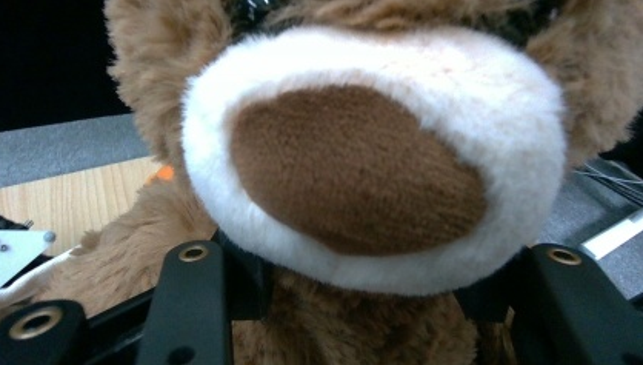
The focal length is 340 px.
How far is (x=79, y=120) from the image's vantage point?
1.24 meters

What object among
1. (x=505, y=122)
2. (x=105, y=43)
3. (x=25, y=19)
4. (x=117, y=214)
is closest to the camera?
(x=505, y=122)

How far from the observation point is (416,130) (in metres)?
0.05

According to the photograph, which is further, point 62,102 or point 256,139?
point 62,102

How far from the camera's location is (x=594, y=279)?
6.5 cm

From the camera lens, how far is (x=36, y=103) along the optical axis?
1110mm

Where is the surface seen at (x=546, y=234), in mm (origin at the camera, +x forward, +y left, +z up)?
(1293, -879, -204)

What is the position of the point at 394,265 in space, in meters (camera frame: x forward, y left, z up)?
(0.062, -0.013, -0.015)

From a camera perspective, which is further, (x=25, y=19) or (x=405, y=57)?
(x=25, y=19)

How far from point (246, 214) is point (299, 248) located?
0.01m

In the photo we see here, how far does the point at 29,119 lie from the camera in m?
1.14

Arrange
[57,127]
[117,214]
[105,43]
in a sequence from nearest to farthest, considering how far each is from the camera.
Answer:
[117,214] < [105,43] < [57,127]

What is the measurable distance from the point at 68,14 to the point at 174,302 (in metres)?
1.25

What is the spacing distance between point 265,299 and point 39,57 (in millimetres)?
1322

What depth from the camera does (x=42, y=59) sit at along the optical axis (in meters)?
1.02

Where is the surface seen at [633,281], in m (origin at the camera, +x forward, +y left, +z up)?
(1.195, -1.121, -0.355)

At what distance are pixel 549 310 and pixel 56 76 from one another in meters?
1.40

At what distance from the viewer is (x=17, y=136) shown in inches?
45.59

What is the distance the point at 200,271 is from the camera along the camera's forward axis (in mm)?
69

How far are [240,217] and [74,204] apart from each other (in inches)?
16.86

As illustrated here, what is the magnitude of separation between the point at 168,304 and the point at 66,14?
4.107 feet

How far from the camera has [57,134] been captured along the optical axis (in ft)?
4.02

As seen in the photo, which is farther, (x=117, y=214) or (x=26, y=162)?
(x=26, y=162)
